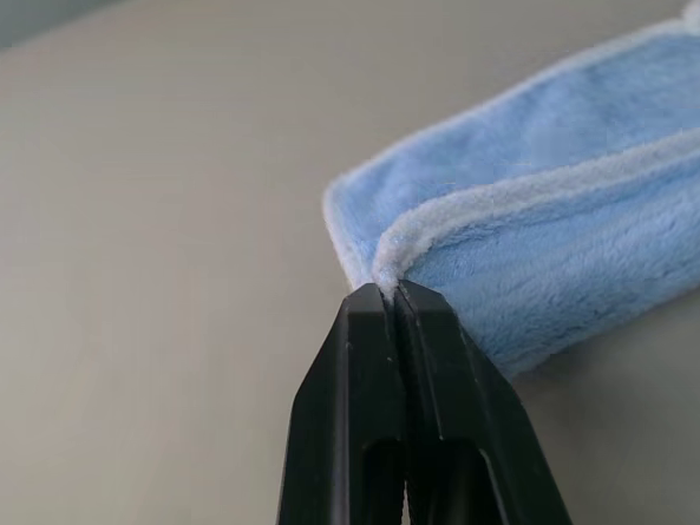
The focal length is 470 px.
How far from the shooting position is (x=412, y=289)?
3.56 inches

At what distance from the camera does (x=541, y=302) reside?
0.107 m

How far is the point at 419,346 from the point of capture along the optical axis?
0.072 meters

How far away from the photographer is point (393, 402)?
0.202 ft

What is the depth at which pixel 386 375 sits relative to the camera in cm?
6.6

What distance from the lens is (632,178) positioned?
4.75 inches

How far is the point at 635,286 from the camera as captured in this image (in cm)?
10.8

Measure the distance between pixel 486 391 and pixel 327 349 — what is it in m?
0.024

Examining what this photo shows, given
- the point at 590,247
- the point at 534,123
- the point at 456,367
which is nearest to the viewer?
the point at 456,367

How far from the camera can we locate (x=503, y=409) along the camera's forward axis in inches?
2.53

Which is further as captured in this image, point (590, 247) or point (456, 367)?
point (590, 247)

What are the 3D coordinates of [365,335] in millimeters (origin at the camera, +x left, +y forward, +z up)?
(-2, 73, -11)

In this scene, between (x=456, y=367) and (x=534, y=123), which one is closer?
(x=456, y=367)

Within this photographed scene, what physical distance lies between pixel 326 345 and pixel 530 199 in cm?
6.9

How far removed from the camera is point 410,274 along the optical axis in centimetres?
10.0

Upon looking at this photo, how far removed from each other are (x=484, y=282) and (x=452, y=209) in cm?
1.8

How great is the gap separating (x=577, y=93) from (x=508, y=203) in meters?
0.090

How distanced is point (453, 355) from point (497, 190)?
0.060 m

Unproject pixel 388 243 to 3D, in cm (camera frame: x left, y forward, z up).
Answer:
(-0.8, 9.9, 0.4)

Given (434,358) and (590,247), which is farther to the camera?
(590,247)

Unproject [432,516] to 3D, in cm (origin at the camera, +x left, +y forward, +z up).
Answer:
(-1.1, 6.3, -3.4)

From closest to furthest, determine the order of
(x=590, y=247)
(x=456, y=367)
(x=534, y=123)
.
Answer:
(x=456, y=367) < (x=590, y=247) < (x=534, y=123)

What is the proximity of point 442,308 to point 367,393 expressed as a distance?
0.024 metres
